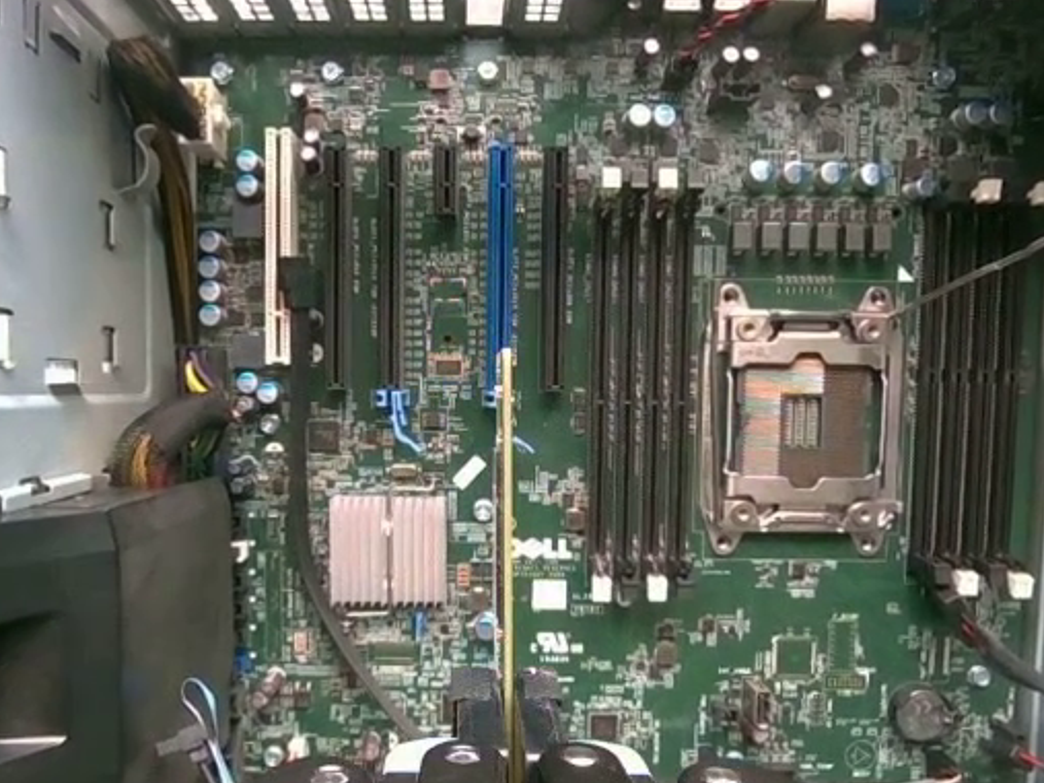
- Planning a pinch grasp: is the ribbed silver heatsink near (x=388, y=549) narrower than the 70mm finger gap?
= Yep
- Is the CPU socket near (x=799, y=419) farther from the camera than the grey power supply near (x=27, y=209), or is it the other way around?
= CPU socket
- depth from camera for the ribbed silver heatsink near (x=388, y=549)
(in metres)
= 0.311
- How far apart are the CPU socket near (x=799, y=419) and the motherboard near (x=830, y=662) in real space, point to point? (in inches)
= 3.8
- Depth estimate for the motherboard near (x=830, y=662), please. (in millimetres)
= 318
